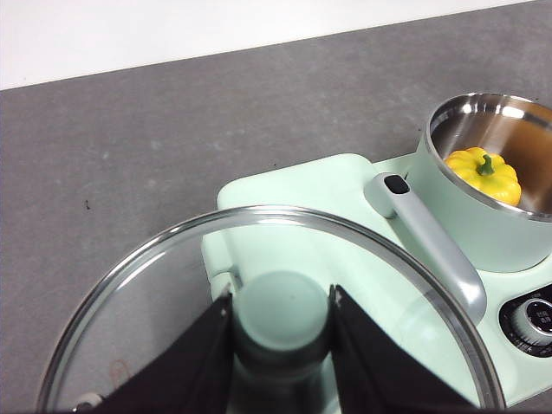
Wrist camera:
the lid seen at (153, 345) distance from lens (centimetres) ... 16.4
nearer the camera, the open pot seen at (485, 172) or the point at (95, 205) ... open pot seen at (485, 172)
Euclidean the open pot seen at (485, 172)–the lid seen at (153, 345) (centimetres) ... 33.5
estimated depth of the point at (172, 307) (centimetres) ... 17.4
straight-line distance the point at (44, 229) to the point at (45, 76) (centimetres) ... 30.2
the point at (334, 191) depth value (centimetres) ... 37.6
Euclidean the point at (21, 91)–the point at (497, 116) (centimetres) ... 65.6
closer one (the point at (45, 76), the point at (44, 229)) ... point at (44, 229)
